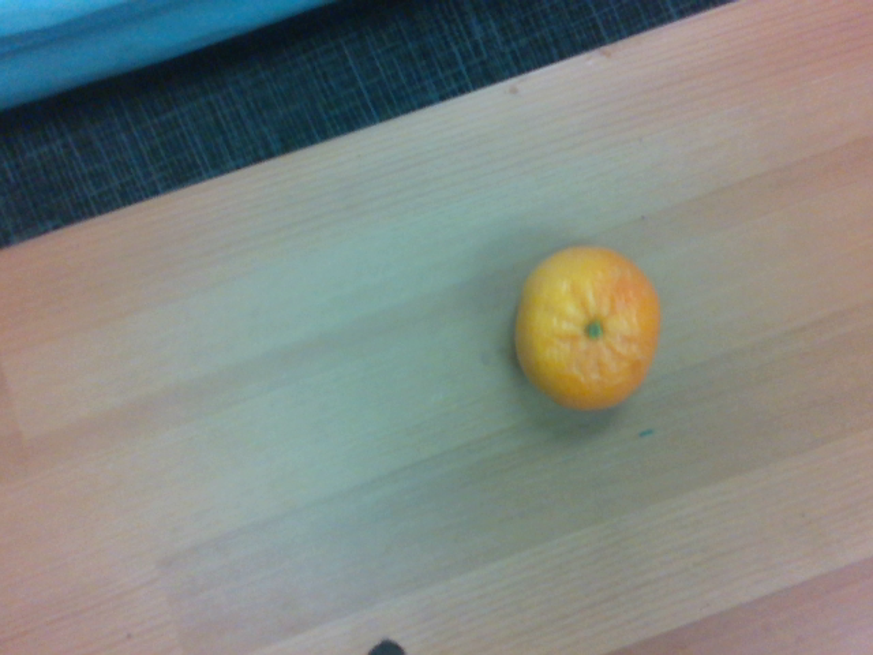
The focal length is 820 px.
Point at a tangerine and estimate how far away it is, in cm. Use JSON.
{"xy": [589, 307], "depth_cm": 27.7}
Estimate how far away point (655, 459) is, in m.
0.314
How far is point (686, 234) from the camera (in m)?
0.320
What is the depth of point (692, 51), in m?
0.324
